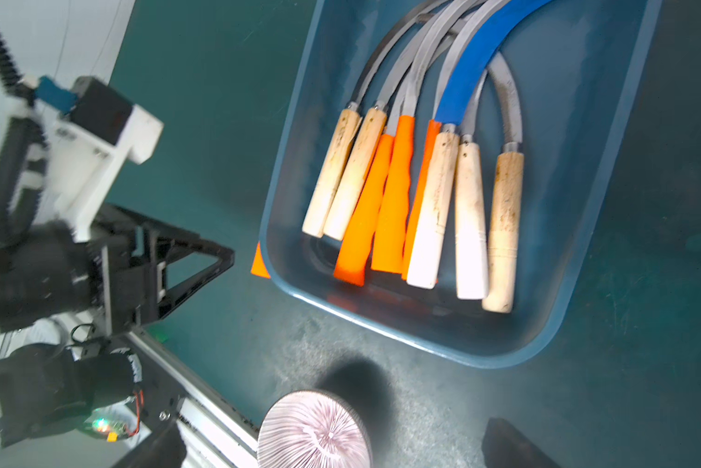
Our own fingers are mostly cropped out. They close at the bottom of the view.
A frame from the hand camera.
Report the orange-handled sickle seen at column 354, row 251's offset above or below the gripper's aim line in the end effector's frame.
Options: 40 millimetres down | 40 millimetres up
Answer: 40 millimetres down
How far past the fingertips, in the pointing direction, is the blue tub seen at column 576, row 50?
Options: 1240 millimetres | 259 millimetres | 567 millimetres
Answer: 259 millimetres
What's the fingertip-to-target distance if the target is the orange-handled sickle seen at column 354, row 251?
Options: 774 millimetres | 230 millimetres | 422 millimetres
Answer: 230 millimetres
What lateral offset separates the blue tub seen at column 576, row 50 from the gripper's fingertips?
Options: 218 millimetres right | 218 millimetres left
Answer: 218 millimetres right
